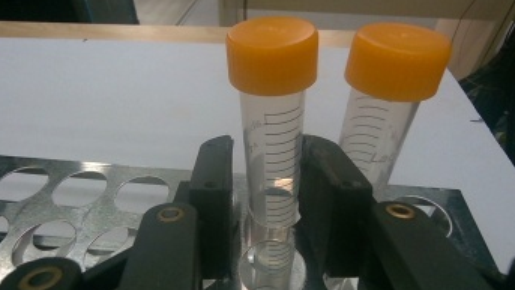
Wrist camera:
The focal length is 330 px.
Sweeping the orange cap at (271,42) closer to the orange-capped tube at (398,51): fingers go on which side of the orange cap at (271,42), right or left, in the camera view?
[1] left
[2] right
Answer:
1
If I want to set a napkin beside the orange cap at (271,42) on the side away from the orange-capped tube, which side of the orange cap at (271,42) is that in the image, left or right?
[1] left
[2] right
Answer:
1
